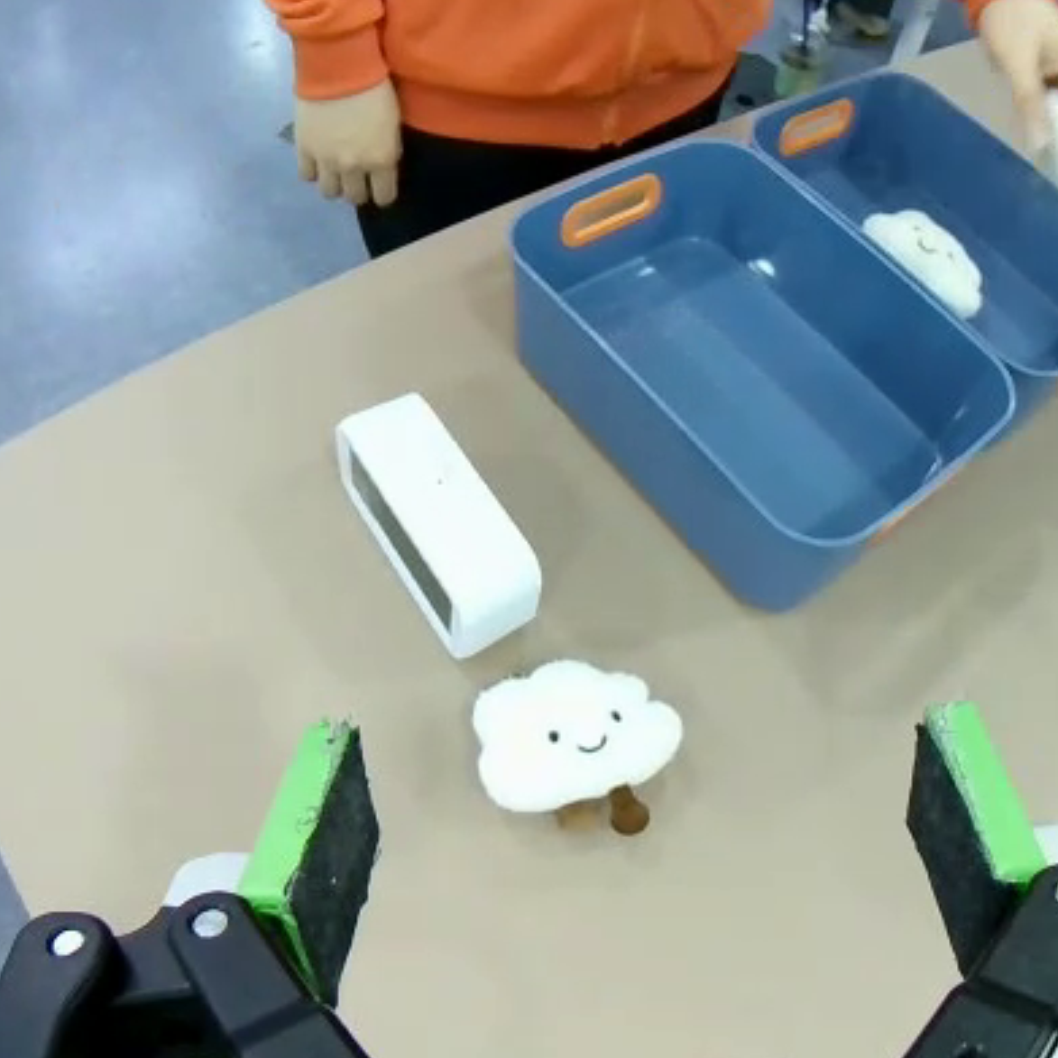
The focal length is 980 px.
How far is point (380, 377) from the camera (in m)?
0.598
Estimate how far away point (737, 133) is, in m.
0.696
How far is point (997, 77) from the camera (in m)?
0.940
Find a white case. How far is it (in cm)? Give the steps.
Position in the image: (461, 556)
Edge pixels: (365, 412), (510, 631)
Apparent span = √((510 - 365)² + (631 - 412)²) = 263 px
True span ≈ 13.7 cm
Depth = focal length × true span / apparent span = 980 × 13.7 / 263 = 51.0 cm
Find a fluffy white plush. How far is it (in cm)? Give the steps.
Position in the image: (575, 731)
Edge pixels: (480, 762), (660, 702)
Apparent span = √((660 - 480)² + (762 - 702)²) = 190 px
True span ≈ 9.3 cm
Depth = focal length × true span / apparent span = 980 × 9.3 / 190 = 48.0 cm
